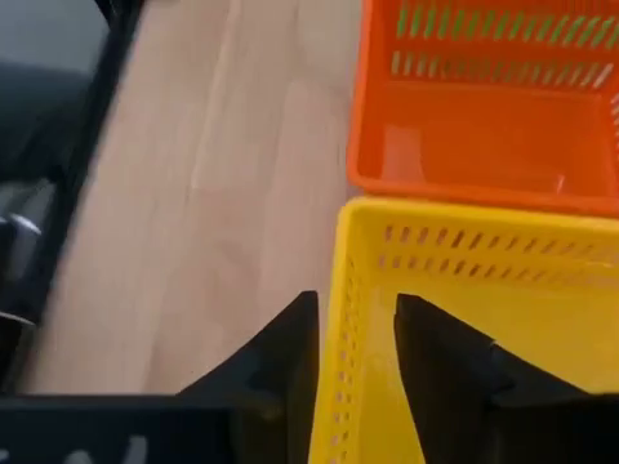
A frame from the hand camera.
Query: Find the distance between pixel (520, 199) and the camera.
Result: Maybe 0.149 metres.
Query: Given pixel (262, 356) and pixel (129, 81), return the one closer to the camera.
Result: Pixel (262, 356), by the look of it.
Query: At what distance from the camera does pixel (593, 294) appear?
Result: Depth: 0.194 metres.
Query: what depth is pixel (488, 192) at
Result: Somewhere near 0.151 metres.
